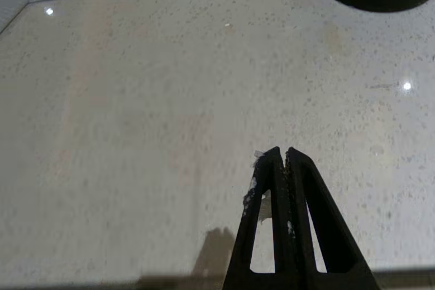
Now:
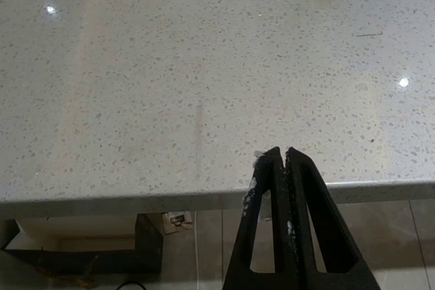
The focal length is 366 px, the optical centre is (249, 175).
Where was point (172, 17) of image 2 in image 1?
[167, 64]
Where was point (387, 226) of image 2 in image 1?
hidden
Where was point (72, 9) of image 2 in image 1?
[58, 56]
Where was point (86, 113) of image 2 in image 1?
[71, 182]
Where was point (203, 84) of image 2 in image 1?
[201, 147]
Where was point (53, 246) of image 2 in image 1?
hidden
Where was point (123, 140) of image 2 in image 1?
[111, 215]
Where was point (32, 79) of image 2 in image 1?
[12, 139]
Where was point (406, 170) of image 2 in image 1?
[429, 253]
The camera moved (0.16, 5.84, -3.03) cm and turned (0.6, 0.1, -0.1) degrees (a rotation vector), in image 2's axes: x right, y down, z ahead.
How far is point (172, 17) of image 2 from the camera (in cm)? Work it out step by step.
In image 1: (167, 64)
Lens distortion: small
Without the rotation = (167, 64) rotated by (-0.6, -0.1, 0.1) degrees = (167, 68)
Disparity in y = 68 - 17 = 51 px
Pixels from centre = 68 - 175 = -107 px
Depth = (focal length · move down - pixels from centre · move ahead) / disparity = (366 · 5.84 - (-107) · (-3.03)) / 51 = (2137.44 - 324.21) / 51 = 1813.23 / 51 = 35.6 cm
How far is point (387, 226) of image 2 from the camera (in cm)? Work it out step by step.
In image 1: hidden, so can't triangulate
Depth ≈ 111.0 cm
